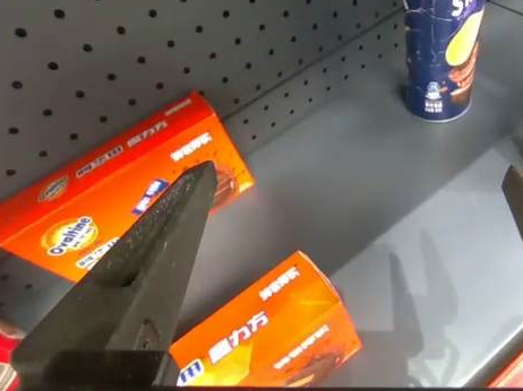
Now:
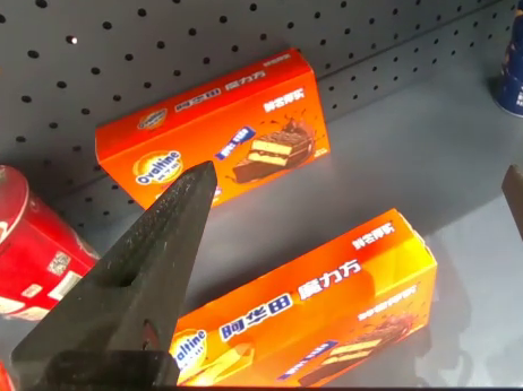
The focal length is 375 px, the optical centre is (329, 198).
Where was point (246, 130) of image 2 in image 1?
[158, 182]
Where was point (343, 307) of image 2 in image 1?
[256, 362]
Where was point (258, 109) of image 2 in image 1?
[166, 159]
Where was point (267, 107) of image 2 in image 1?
[175, 157]
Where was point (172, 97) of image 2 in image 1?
[72, 163]
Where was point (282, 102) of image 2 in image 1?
[190, 148]
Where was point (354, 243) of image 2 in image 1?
[261, 294]
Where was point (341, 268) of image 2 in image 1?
[249, 323]
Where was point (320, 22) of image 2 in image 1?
[217, 61]
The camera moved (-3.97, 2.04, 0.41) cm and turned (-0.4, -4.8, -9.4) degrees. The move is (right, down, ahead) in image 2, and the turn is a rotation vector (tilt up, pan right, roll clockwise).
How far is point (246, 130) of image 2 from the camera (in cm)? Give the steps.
In image 1: (158, 182)
Lens distortion: small
With the camera's turn undone = (158, 182) rotated by (0.4, 4.8, 9.4) degrees = (199, 156)
Parallax in x = 199 - 246 = -47 px
Pixels from centre = 199 - 329 = -130 px
Depth = (focal length · move right - pixels from centre · move ahead) / parallax = (375 · (-3.97) - (-130) · 0.41) / (-47) = (-1488.75 - (-53.3)) / (-47) = -1435.45 / (-47) = 30.5 cm
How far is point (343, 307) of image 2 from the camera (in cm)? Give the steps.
In image 1: (256, 362)
Lens distortion: small
With the camera's turn undone = (256, 362) rotated by (0.4, 4.8, 9.4) degrees = (263, 345)
Parallax in x = 263 - 343 = -80 px
Pixels from centre = 263 - 329 = -66 px
Depth = (focal length · move right - pixels from centre · move ahead) / parallax = (375 · (-3.97) - (-66) · 0.41) / (-80) = (-1488.75 - (-27.06)) / (-80) = -1461.69 / (-80) = 18.3 cm
